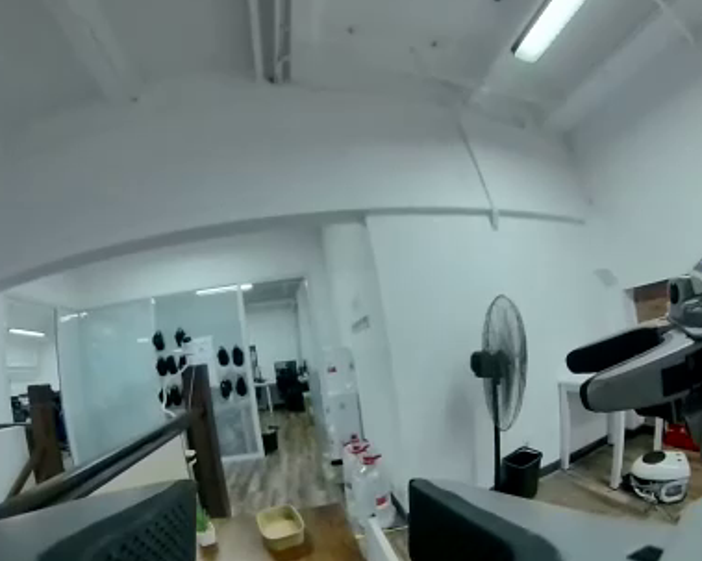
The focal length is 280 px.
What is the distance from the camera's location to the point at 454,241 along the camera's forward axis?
2033 millimetres

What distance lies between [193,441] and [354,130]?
7.713 ft

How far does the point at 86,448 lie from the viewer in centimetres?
221.7

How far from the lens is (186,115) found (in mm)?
1875

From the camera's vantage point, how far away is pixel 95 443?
7.745 ft

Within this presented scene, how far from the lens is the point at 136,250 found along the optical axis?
165.3 centimetres

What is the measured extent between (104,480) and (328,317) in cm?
317.5

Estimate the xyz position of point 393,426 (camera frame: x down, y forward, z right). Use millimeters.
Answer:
(969, 1715, 315)

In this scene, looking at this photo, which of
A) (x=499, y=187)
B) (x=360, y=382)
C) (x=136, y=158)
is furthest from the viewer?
(x=360, y=382)

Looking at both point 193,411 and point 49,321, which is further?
point 49,321

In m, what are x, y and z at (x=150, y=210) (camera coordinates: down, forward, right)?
(-0.537, 1.613, -1.306)

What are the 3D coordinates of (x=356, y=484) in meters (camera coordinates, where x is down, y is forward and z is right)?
(1.372, 1.584, 0.082)

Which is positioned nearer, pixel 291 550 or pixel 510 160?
pixel 291 550

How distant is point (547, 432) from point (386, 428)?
1.339m

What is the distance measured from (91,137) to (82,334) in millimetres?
2798

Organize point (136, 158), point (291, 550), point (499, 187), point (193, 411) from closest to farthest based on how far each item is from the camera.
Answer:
point (291, 550) → point (193, 411) → point (136, 158) → point (499, 187)

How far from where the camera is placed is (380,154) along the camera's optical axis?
205.2 cm

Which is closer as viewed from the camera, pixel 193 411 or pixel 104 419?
pixel 193 411

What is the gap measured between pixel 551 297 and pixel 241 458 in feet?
12.486

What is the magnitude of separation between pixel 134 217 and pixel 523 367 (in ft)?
8.761

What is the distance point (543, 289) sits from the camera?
2.128 metres

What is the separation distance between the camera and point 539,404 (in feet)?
6.136

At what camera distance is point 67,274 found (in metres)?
2.737
